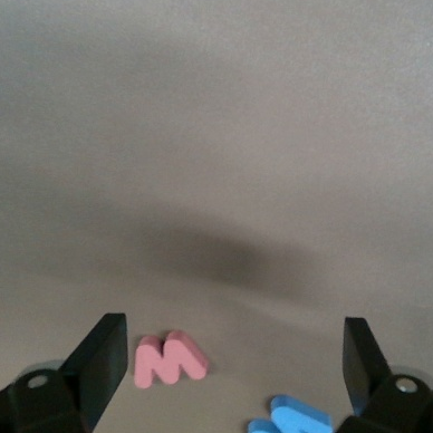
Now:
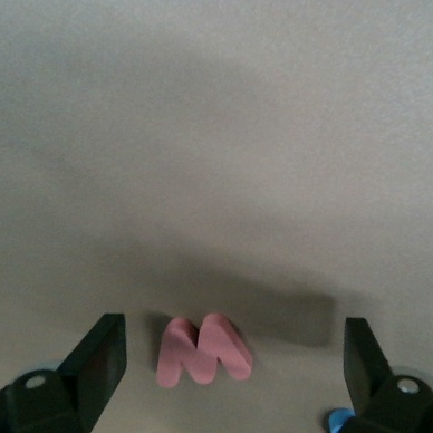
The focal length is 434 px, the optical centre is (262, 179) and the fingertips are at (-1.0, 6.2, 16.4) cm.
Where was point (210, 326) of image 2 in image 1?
[173, 341]
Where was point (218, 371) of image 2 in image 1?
[180, 374]
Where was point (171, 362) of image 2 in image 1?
[144, 369]
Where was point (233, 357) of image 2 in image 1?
[191, 363]
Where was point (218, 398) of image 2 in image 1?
[181, 394]
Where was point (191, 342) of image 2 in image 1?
[159, 353]
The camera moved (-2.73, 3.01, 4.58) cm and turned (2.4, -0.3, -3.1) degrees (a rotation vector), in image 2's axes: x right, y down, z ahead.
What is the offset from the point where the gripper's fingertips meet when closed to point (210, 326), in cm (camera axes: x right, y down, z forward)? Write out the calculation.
Same point in image 1: (173, 341)
Lens distortion: small
Without the rotation = (173, 341) rotated by (-2.4, 0.3, 3.1) degrees = (165, 357)
Shift in x = 165 - 210 = -45 px
Pixels from centre = 165 - 262 = -97 px
Depth = (focal length * move right - pixels from centre * move ahead) / shift = (434 * (-2.73) - (-97) * 4.58) / (-45) = (-1184.82 - (-444.26)) / (-45) = -740.56 / (-45) = 16.5 cm
Right of the camera = (x - centre x) * depth / focal length = (210 - 262) * 16.5 / 434 = -2.0 cm
Down from the camera = (y - centre y) * depth / focal length = (326 - 179) * 16.5 / 434 = 5.6 cm
Offset = (right, down, depth) - fingertips = (-2.0, 5.6, 16.5) - (-1.0, 6.2, 16.4) = (-1.0, -0.6, 0.1) cm
If I closed now, would that point be between the fingertips? yes
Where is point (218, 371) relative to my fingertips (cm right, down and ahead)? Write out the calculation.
Same point in image 1: (180, 374)
Lens distortion: small
Without the rotation = (180, 374) rotated by (-2.4, 0.3, 3.1) degrees = (170, 391)
Shift in x = 170 - 218 = -48 px
Pixels from centre = 170 - 262 = -92 px
Depth = (focal length * move right - pixels from centre * move ahead) / shift = (434 * (-2.73) - (-92) * 4.58) / (-48) = (-1184.82 - (-421.36)) / (-48) = -763.46 / (-48) = 15.9 cm
Right of the camera = (x - centre x) * depth / focal length = (218 - 262) * 15.9 / 434 = -1.6 cm
Down from the camera = (y - centre y) * depth / focal length = (371 - 179) * 15.9 / 434 = 7.0 cm
Offset = (right, down, depth) - fingertips = (-1.6, 7.0, 15.9) - (-1.0, 6.2, 16.4) = (-0.6, 0.8, -0.5) cm
If I closed now, would that point be between the fingertips? yes
